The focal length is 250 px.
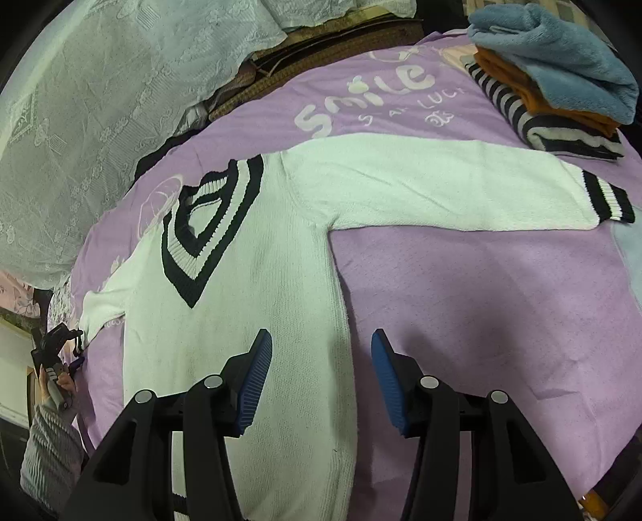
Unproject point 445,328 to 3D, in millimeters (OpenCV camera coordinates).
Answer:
(85, 39, 153)

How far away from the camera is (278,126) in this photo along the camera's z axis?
1.129ft

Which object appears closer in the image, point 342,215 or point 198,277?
point 342,215

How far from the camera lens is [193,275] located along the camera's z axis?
0.268 meters

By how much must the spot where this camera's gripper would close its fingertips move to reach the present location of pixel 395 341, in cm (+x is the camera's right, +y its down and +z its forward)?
(5.0, 1.1, 3.4)

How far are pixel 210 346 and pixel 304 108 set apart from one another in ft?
1.174

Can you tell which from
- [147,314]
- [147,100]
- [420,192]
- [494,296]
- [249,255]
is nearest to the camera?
[494,296]

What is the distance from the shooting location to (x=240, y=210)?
0.285 m

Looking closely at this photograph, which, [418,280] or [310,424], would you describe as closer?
[310,424]

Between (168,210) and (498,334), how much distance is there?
52.0 centimetres

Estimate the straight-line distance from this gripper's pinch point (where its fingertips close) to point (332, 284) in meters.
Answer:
0.069

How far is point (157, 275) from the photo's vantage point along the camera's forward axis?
304 millimetres

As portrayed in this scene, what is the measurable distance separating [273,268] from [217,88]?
0.580 metres

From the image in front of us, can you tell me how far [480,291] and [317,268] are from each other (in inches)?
5.11

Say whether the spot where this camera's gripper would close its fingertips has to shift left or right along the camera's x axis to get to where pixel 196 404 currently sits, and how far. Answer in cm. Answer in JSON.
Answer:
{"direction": "left", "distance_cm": 4.0}

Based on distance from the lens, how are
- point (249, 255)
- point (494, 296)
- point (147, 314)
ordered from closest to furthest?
point (494, 296) → point (249, 255) → point (147, 314)

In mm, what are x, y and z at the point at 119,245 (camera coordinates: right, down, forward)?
(-464, -61, 422)

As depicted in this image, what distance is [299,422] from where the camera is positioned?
15.5cm

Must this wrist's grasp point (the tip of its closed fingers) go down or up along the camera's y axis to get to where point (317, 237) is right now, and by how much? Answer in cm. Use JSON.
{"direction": "up", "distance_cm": 6.7}

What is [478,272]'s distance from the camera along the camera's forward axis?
0.520 feet

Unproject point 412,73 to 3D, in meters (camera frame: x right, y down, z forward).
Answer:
(0.143, -0.318, 0.278)

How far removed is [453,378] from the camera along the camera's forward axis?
0.136 m

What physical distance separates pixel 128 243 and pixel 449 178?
58.4 cm

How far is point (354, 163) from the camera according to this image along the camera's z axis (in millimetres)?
252

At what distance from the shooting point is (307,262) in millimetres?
211

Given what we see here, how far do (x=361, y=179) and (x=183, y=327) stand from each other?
0.816ft

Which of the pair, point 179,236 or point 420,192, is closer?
point 420,192
